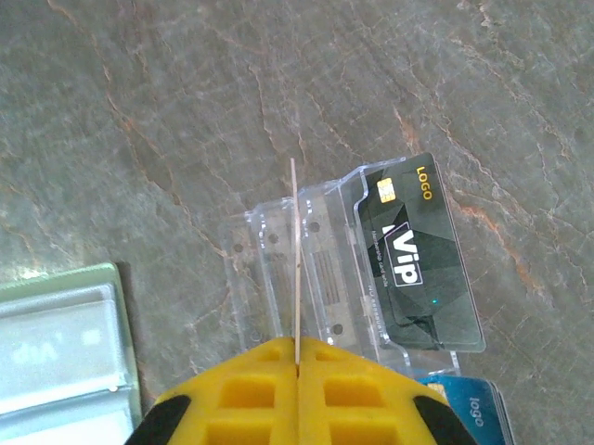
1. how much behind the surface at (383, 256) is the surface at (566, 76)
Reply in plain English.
Along the optical axis, the surface at (566, 76) is offset behind the surface at (383, 256) by 11.8 centimeters.
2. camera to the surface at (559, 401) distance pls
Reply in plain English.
In this image, the depth of the surface at (559, 401) is roughly 26.4 centimeters.
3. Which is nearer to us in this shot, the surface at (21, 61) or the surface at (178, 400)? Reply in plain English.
In this photo, of the surface at (21, 61) and the surface at (178, 400), the one closer to the camera is the surface at (178, 400).
